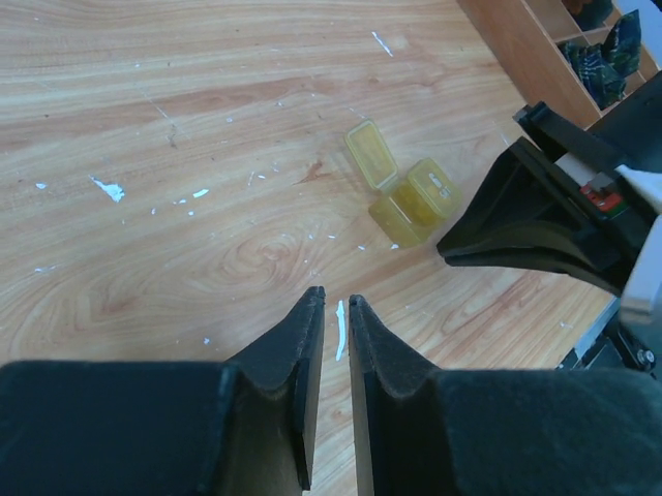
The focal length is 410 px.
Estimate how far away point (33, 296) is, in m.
0.166
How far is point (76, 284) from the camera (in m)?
0.174
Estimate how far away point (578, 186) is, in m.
0.169
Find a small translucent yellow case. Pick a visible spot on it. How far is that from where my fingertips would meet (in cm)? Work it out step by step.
Where the fingertips would meet: pixel (335, 302), depth ≈ 14.9 cm
Small translucent yellow case: pixel (415, 206), depth ≈ 26.4 cm
Forward = object depth - fingertip depth = 26.4 - 14.9 = 11.5 cm
Right of the fingertips ≈ 5.2 cm
Down from the fingertips ≈ -4.8 cm
Distance = sqrt(forward^2 + right^2 + down^2) = sqrt(11.5^2 + 5.2^2 + (-4.8)^2) = 13.5 cm
